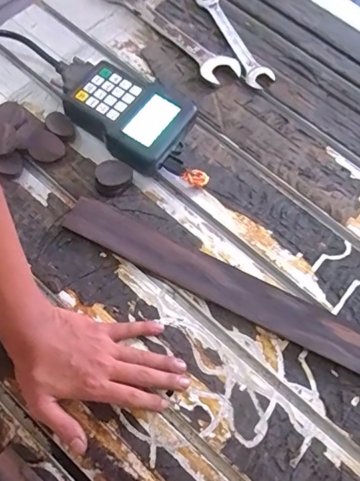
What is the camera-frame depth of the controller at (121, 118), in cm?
52.9
